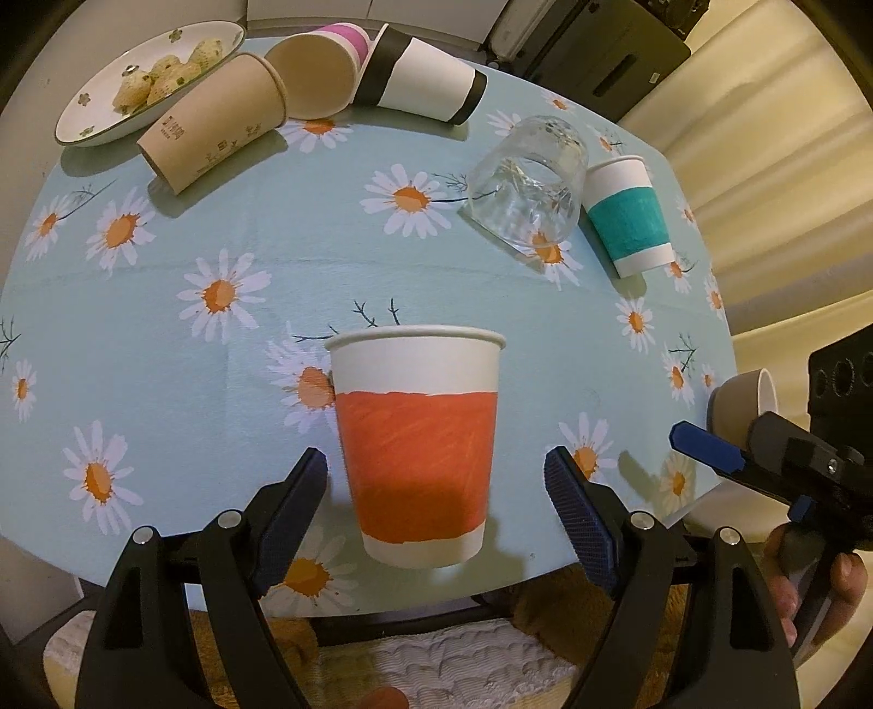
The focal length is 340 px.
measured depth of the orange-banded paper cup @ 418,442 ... 113 millimetres
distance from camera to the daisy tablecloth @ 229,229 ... 160 millimetres
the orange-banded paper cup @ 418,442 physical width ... 60 millimetres
